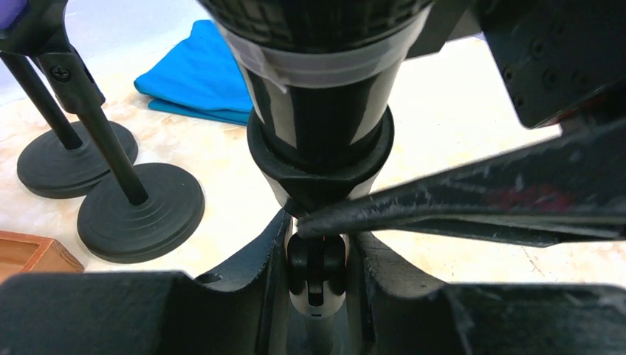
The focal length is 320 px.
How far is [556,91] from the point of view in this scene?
91mm

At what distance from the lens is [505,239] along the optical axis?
10.0 cm

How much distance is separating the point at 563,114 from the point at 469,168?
0.060 metres

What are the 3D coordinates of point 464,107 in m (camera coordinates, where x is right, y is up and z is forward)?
(0.223, 0.106, 0.482)

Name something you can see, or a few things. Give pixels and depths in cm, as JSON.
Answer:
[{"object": "microphone", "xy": [317, 74], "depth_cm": 5.9}]

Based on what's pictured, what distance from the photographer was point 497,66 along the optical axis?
11.0 cm

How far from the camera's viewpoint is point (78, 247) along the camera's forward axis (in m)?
0.284

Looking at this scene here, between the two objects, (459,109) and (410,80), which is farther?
(410,80)

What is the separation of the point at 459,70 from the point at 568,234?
0.544 m

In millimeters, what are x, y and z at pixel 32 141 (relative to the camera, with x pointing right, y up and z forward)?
(-316, 40, 349)

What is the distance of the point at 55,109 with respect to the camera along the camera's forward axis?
307 millimetres

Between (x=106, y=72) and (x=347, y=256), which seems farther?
(x=106, y=72)

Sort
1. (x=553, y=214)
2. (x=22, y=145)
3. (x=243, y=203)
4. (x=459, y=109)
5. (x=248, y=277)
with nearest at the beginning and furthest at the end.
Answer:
(x=553, y=214)
(x=248, y=277)
(x=243, y=203)
(x=22, y=145)
(x=459, y=109)

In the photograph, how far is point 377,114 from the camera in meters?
0.078

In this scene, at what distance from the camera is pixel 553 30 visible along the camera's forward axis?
0.288ft

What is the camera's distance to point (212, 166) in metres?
0.364

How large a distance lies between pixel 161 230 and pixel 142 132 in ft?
0.559

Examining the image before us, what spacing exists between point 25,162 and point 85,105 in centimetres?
18.9
